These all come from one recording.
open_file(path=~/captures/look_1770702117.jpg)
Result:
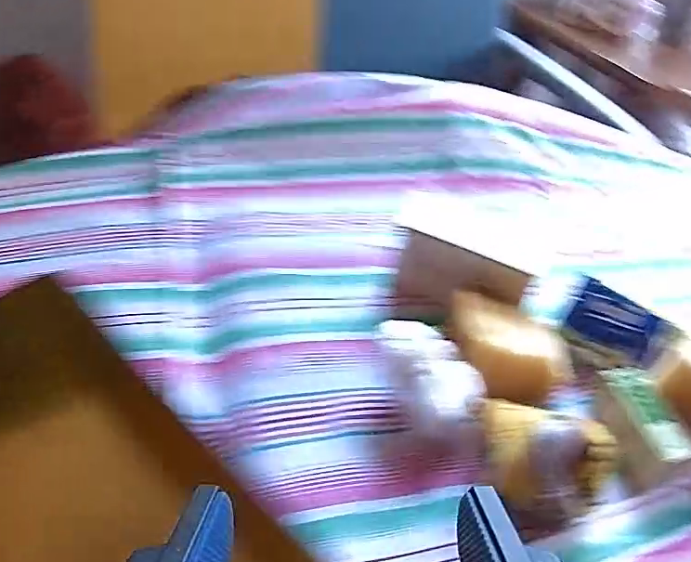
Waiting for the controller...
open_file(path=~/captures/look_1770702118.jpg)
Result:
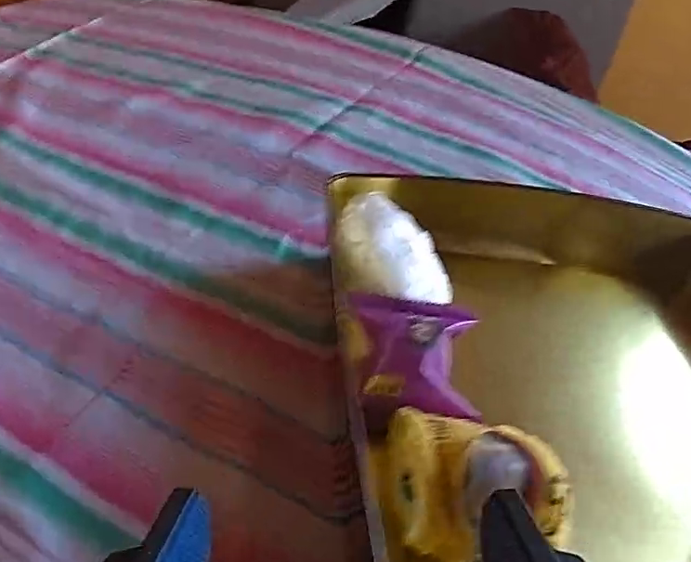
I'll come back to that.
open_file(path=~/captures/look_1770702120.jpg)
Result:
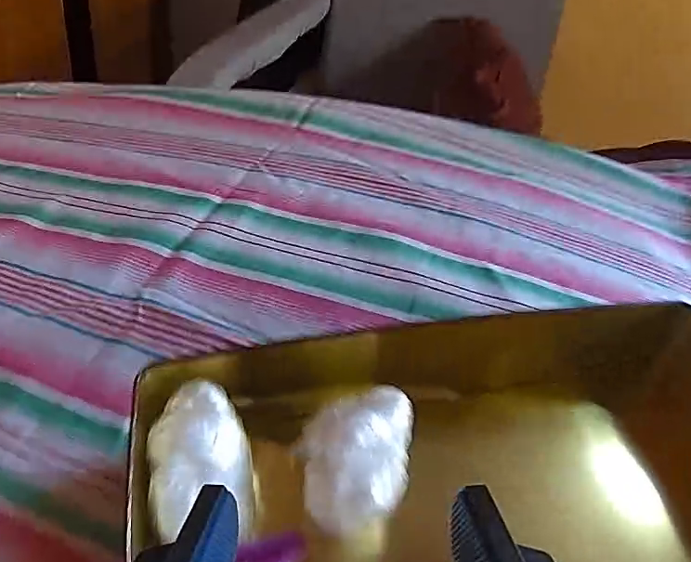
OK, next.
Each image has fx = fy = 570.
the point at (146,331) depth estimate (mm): 280
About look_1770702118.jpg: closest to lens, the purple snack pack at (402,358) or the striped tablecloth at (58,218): purple snack pack
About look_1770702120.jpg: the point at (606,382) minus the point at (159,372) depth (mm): 58
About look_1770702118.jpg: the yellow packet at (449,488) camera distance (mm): 174
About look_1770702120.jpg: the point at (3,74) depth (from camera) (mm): 749
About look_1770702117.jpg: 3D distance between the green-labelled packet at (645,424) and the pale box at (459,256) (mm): 151
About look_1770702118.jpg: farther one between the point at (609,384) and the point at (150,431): point at (609,384)
